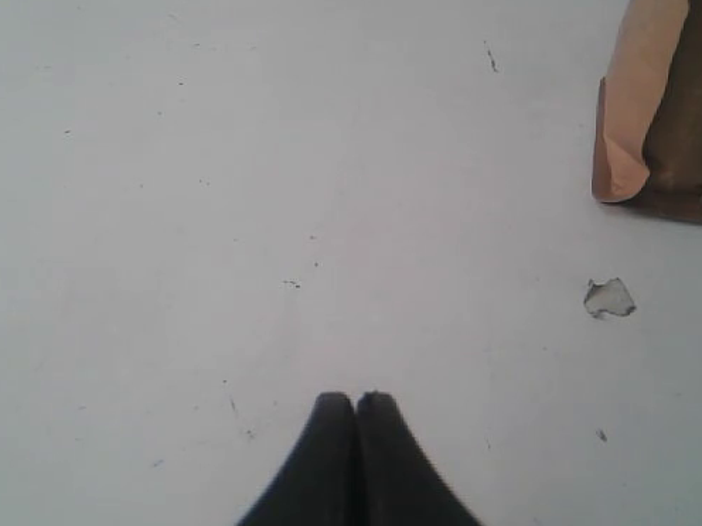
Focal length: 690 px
Need to know the nearer one: point (289,429) or point (105,208).
[A] point (289,429)
[B] point (105,208)
Answer: [A]
Estimate depth: point (57,224).
[A] 358 mm
[B] 657 mm
Answer: [A]
In terms of distance from the camera, does point (423,229) exceed point (256,113)?
[A] No
[B] Yes
Answer: [A]
How far does point (153,110) lie from the point of view of this shot?
[A] 430 mm
[B] 2010 mm
[C] 930 mm
[D] 199 mm
Answer: [A]
Quick one: depth of point (650,512)?
[A] 228 mm
[B] 112 mm
Answer: [A]
Say how far point (650,512) is from point (423,229).
[A] 97 mm
[B] 157 mm
Answer: [B]
